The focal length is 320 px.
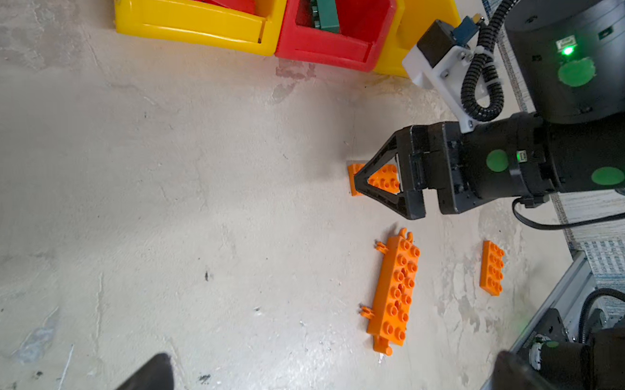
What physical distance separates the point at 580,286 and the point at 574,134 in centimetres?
57.6

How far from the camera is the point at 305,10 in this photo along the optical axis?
347 millimetres

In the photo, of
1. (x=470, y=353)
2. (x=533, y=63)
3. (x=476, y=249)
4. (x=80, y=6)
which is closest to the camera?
(x=533, y=63)

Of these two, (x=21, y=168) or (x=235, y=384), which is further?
(x=235, y=384)

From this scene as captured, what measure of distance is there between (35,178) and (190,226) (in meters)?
0.095

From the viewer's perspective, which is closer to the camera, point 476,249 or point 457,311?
point 457,311

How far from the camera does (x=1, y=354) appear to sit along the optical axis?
0.191m

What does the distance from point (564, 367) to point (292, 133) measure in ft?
1.396

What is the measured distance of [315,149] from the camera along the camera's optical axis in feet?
1.074

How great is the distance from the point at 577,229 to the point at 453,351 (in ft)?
1.566

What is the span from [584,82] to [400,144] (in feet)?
0.387

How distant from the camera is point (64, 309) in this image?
20.8 centimetres

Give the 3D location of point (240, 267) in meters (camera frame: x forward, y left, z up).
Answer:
(0.267, 0.057, -0.054)

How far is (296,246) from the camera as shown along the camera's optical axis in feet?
0.973

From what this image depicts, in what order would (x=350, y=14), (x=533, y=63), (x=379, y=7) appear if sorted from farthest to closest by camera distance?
(x=350, y=14) > (x=379, y=7) > (x=533, y=63)

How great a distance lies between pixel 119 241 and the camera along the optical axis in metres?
0.228

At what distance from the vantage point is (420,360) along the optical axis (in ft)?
1.139

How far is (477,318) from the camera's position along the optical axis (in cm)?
41.3

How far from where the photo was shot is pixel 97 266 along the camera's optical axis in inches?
8.65

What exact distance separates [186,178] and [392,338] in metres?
0.228

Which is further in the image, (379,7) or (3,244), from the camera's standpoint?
(379,7)

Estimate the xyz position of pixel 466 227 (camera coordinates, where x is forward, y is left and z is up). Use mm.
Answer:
(440, -215, -42)

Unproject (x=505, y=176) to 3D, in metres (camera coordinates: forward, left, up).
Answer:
(0.222, -0.138, 0.013)
